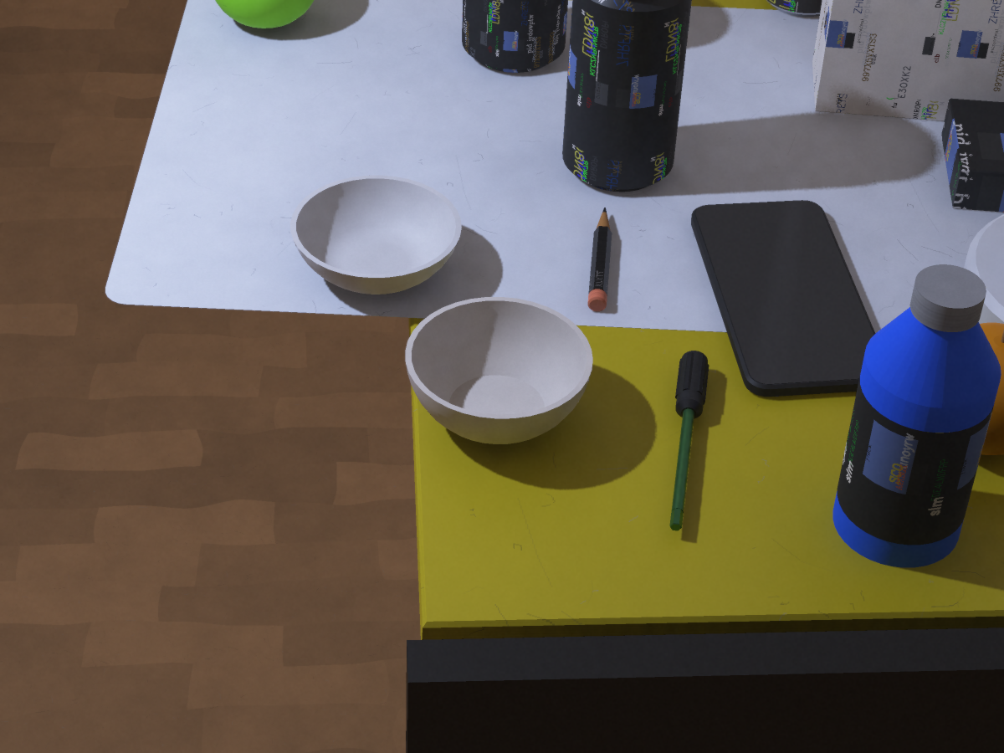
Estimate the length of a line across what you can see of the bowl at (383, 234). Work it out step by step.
Actual size ≈ 8.8 cm
Opposite edges: (291, 234), (459, 234)
Apparent size = 459 - 291 = 168 px
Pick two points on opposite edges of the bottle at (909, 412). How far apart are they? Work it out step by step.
Actual size ≈ 5.8 cm
Opposite edges: (855, 399), (986, 431)
Apparent size = sqrt((986 - 855)^2 + (431 - 399)^2) = 135 px
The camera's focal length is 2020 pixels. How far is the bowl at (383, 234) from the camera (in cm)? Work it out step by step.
Distance = focal length * actual size / apparent size = 2020 * 8.8 / 168 = 105.8 cm
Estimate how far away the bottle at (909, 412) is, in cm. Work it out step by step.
Distance = focal length * actual size / apparent size = 2020 * 5.8 / 135 = 86.8 cm
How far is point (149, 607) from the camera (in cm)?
207.1
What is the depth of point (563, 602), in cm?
90.1
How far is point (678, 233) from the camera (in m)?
1.112
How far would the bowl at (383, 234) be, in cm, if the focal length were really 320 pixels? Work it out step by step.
Distance = focal length * actual size / apparent size = 320 * 8.8 / 168 = 16.8 cm
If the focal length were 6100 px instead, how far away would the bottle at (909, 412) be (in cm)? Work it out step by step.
Distance = focal length * actual size / apparent size = 6100 * 5.8 / 135 = 262.1 cm
